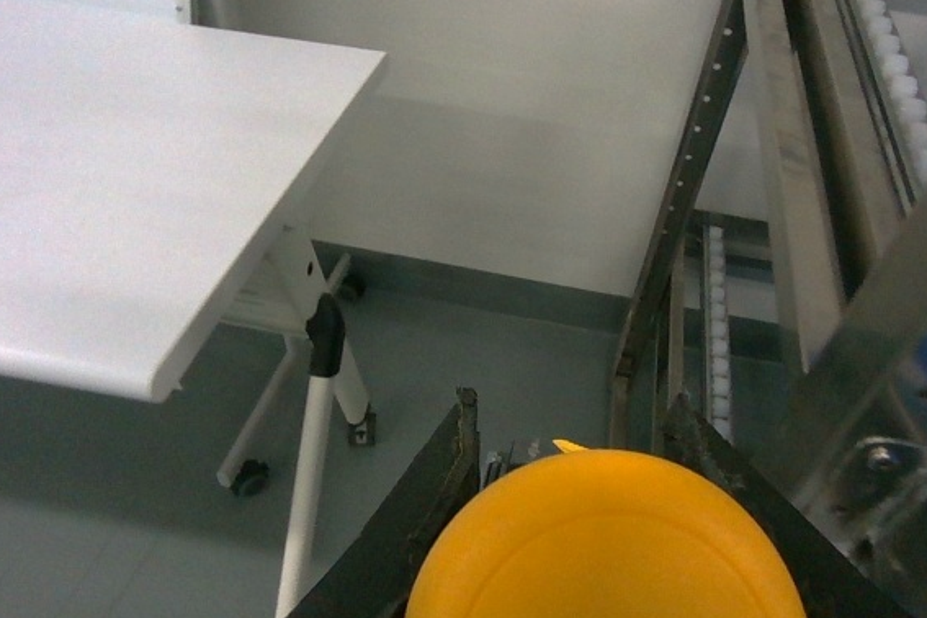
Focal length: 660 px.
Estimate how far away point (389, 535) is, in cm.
6.7
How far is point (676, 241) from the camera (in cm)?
103.6
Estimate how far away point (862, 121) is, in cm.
51.9
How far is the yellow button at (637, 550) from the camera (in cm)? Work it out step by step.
True size ~ 3.4 cm
Edges: (430, 550), (775, 550)
Size in the image = 775 - 430 = 345 px
Depth = focal length * true size / size in the image = 660 * 3.4 / 345 = 6.5 cm
